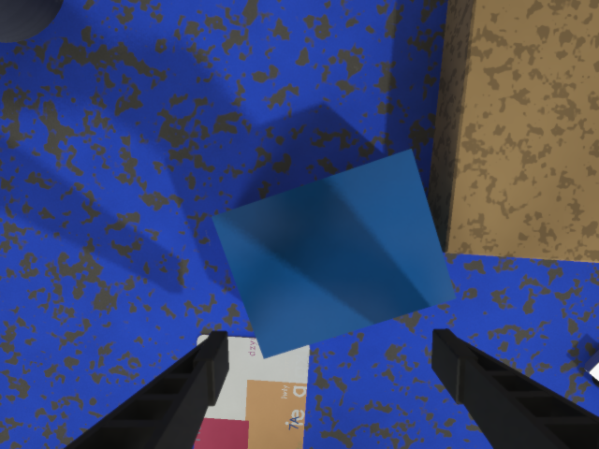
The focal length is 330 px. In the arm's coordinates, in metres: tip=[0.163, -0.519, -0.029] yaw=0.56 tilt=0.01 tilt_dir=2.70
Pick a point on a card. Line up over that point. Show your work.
Card: pixel (257, 400)
Spot straight below the gripper: (324, 317)
Offset right in the image ≈ -0.033 m
Offset up in the image ≈ -0.041 m
Image right, in the arm's axes = (cos(yaw), sin(yaw)) = (cos(0.56), sin(0.56)) = (0.847, 0.531)
Image up, in the arm's axes = (-sin(yaw), cos(yaw)) = (-0.531, 0.847)
Move = offset right × image right + offset up × image up = -0.033 × (0.847, 0.531) + (-0.041) × (-0.531, 0.847) = (-0.006, -0.052) m
Goal = tip + move = (0.163, -0.519) + (-0.006, -0.052) = (0.157, -0.571) m
Length of the move = √((-0.006)² + (-0.052)²) = 0.052 m
Lined up before the move (within 0.02 m)? 0.052 ≥ 0.02, so no
